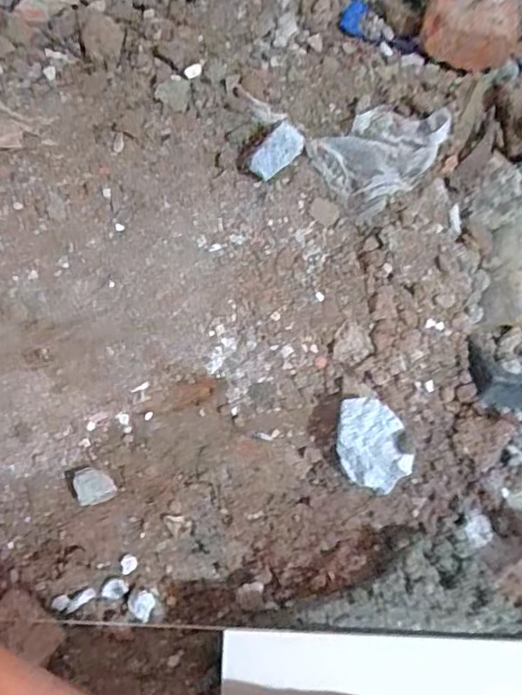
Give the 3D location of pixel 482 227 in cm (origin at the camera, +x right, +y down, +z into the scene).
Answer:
(20.3, -11.0, 51.1)

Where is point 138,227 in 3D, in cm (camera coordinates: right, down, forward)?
(-11.4, -11.2, 51.8)

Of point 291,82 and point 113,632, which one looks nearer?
point 113,632

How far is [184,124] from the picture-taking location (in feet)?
1.752

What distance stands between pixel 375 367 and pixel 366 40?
0.342 metres

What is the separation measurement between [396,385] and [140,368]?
0.732ft

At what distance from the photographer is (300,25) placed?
1.872ft

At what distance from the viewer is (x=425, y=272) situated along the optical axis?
0.486 metres

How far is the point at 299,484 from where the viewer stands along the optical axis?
18.02 inches

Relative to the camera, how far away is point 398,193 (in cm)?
50.4

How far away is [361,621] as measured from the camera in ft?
1.220

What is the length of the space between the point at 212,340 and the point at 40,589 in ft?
0.783

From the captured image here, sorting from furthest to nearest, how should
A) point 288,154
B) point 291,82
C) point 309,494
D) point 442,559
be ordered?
point 291,82 → point 288,154 → point 309,494 → point 442,559

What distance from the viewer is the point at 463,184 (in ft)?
1.681

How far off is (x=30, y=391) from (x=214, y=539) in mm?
201

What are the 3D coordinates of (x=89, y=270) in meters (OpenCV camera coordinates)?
(-0.158, -0.071, 0.514)

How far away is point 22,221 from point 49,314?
0.089 metres

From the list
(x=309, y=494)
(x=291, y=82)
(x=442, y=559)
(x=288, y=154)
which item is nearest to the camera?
(x=442, y=559)

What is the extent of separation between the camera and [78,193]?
1.701ft

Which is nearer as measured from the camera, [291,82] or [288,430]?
[288,430]

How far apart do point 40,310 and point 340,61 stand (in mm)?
384

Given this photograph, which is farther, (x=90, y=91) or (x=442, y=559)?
(x=90, y=91)

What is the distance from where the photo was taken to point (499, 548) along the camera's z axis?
435mm
